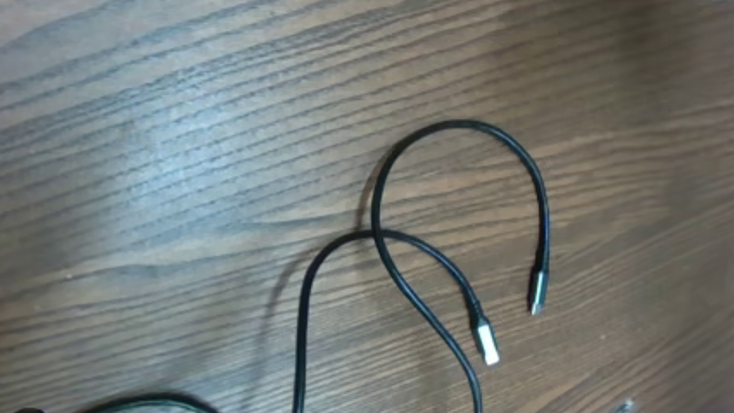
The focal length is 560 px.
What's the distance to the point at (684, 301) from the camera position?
Roughly 43.6cm.

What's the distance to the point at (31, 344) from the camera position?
Roughly 24.8cm.

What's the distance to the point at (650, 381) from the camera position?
Roughly 42.3cm.

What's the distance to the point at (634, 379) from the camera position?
Roughly 41.5cm.

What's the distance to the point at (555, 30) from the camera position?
Roughly 37.4cm.

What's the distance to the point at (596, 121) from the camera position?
Roughly 39.2cm.

